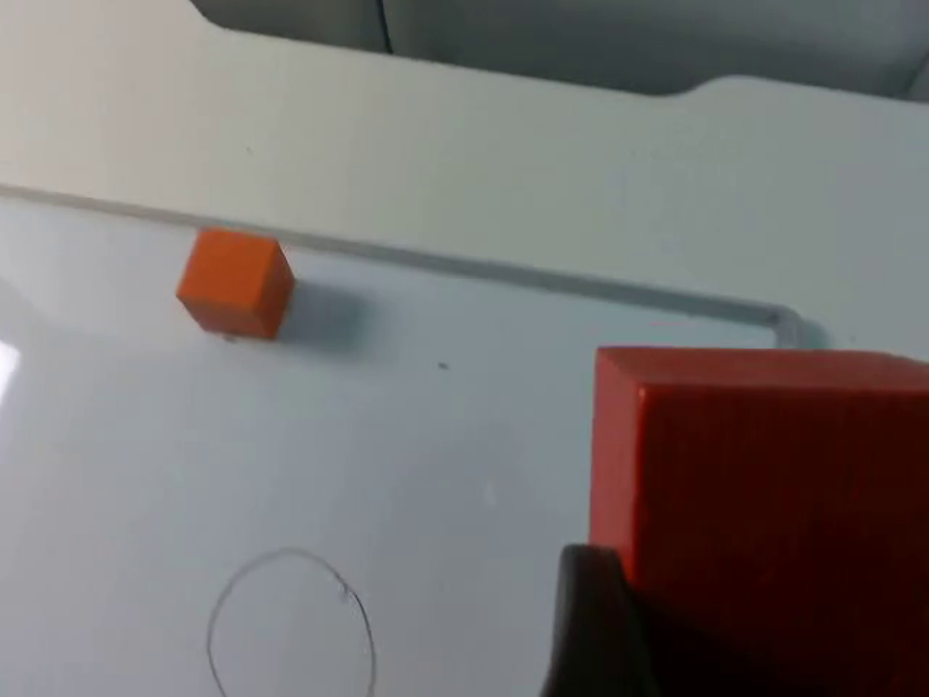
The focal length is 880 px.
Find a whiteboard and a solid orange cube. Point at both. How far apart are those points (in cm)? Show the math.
Whiteboard: at (404, 442), depth: about 54.4 cm
Solid orange cube: at (237, 283), depth: about 53.0 cm
Offset across the image: about 13.8 cm
Depth offset = 54.4 - 53.0 = 1.4 cm
Distance = sqrt(offset across the image^2 + depth offset^2) = sqrt(13.8^2 + 1.4^2) = 13.9 cm
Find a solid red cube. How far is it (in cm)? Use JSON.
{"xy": [759, 494], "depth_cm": 9.9}
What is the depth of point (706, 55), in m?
0.666
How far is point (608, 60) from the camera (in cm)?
69.2
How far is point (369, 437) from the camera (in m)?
0.546
